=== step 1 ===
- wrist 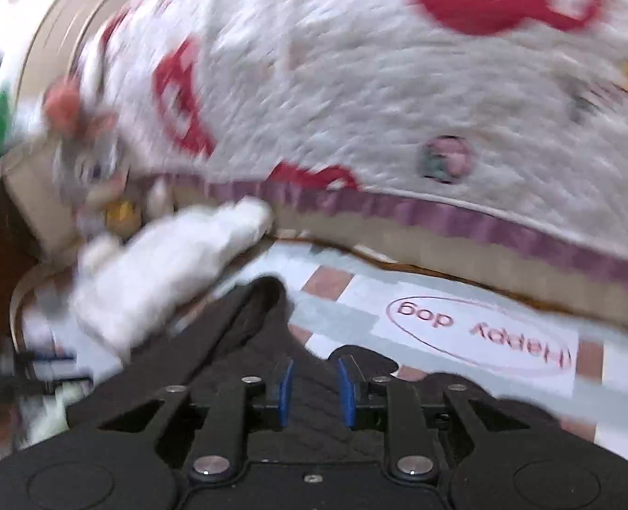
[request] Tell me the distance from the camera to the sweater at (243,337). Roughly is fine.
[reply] 47 centimetres
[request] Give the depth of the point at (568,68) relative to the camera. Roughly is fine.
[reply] 24 centimetres
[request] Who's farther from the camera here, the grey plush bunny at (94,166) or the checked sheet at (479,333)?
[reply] the grey plush bunny
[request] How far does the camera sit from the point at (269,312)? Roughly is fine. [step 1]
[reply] 50 centimetres
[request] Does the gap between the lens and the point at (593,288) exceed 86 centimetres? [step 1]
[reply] no
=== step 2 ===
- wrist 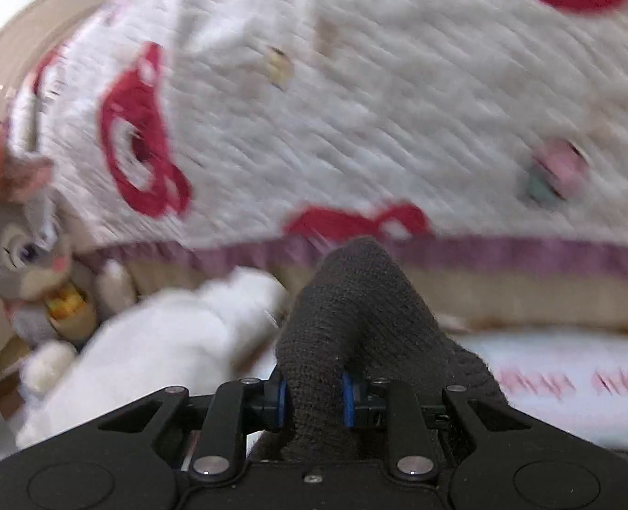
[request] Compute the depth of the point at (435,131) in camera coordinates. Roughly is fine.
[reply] 30 centimetres
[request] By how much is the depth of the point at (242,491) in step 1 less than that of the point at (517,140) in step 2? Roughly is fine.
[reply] 22 centimetres
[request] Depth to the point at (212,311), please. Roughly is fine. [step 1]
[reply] 49 centimetres
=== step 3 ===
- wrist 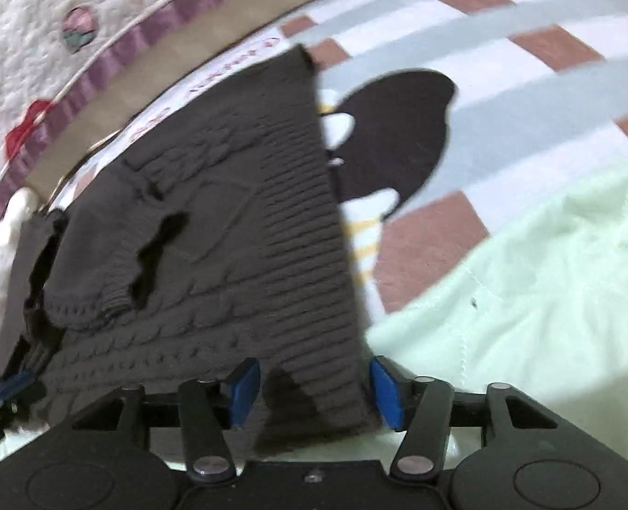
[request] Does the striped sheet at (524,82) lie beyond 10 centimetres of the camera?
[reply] yes
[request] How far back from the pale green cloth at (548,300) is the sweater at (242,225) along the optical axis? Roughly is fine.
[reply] 10 centimetres
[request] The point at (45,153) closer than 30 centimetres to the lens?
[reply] no
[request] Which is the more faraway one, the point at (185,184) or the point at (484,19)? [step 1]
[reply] the point at (185,184)
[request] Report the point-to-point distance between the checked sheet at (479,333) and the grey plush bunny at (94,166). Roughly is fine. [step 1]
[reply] 80 centimetres
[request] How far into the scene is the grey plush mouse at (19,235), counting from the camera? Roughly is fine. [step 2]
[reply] 40 centimetres
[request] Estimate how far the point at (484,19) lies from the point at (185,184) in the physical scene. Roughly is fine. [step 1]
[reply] 66 centimetres
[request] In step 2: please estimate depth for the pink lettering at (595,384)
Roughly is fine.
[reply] 26 centimetres
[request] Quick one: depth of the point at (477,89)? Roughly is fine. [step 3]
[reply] 21 centimetres
